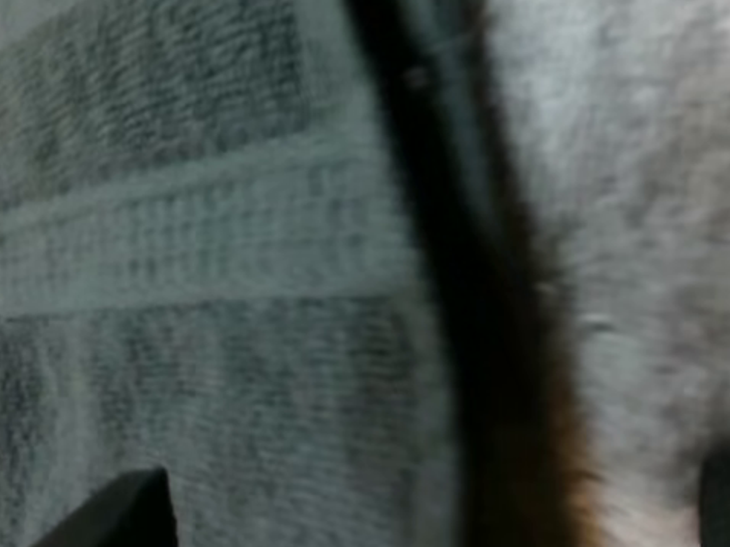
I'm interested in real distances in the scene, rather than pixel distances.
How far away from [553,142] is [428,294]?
0.026 meters

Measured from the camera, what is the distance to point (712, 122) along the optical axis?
10.0 centimetres

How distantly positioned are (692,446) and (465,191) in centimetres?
4.3

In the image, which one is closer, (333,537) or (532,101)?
(532,101)

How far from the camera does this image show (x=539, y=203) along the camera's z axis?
119 millimetres

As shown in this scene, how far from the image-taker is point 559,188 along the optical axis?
0.117 meters

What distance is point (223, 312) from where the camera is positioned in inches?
6.24

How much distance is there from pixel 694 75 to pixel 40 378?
18.0cm

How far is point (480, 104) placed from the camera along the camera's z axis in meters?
0.119

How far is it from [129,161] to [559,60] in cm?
9.1

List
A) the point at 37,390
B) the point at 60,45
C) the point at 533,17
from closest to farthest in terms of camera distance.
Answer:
the point at 533,17 < the point at 60,45 < the point at 37,390

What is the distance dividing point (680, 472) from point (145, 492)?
0.066 metres

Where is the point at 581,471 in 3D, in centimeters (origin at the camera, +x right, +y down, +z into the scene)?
(2.9, 2.7, 12.5)

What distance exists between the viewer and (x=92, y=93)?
172 mm

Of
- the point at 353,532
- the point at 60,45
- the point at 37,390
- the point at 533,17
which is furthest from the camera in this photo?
the point at 37,390

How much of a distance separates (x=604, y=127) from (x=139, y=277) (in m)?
0.106

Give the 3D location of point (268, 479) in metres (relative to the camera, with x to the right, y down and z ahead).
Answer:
(-0.016, 0.034, 0.154)

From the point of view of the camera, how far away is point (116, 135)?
0.173 m

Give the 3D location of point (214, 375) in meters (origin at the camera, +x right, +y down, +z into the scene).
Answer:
(-0.026, 0.018, 0.165)

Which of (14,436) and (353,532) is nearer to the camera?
(353,532)

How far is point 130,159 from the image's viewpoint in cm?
17.3

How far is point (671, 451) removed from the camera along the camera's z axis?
118mm

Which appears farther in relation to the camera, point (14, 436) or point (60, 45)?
point (14, 436)
